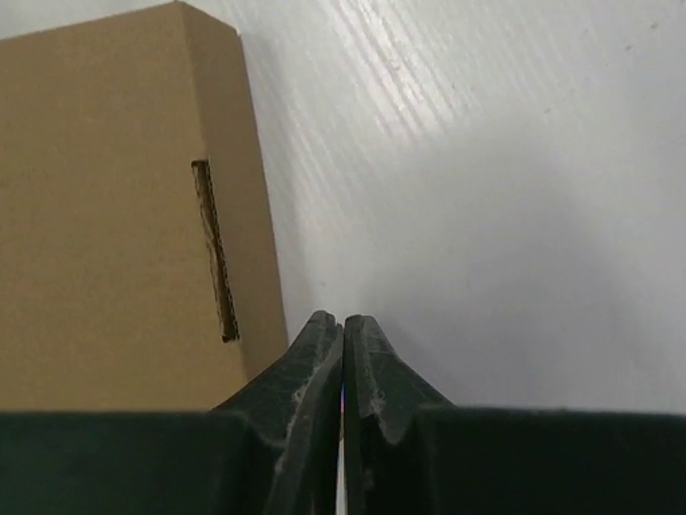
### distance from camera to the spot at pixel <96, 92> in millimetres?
141 mm.

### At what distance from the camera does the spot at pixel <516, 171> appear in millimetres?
158 mm.

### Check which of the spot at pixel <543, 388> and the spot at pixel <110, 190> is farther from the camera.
The spot at pixel <543, 388>.

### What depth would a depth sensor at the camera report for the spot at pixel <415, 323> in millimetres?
171 mm.

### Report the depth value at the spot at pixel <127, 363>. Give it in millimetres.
152 mm.

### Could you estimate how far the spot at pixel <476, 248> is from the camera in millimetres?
164 mm.

